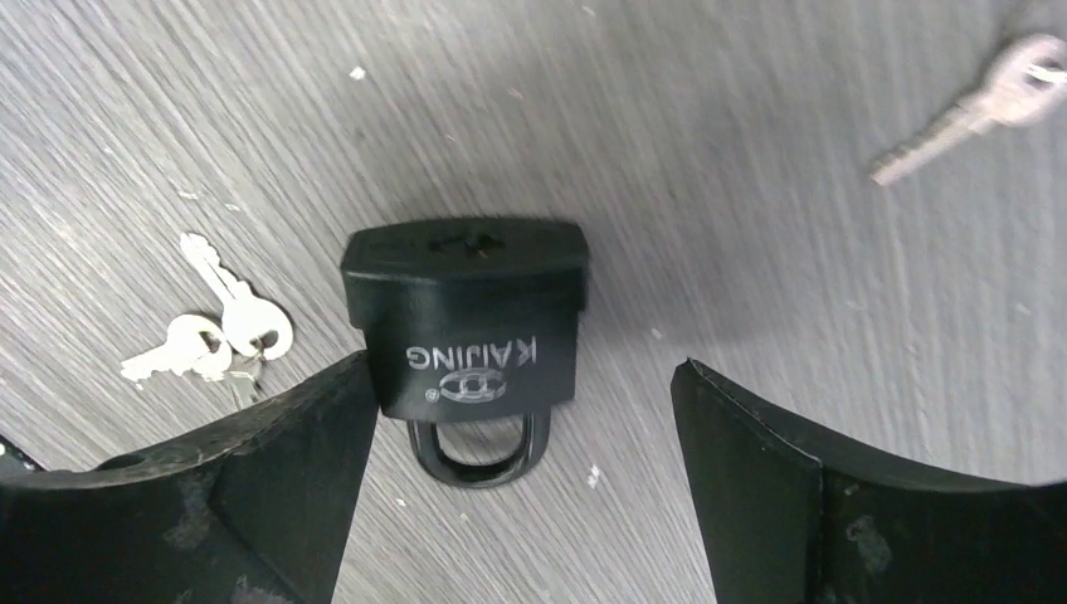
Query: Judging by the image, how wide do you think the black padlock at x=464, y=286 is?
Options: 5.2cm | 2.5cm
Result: 5.2cm
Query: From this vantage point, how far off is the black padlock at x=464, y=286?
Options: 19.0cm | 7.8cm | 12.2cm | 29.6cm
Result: 12.2cm
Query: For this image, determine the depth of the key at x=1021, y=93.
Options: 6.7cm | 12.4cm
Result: 12.4cm
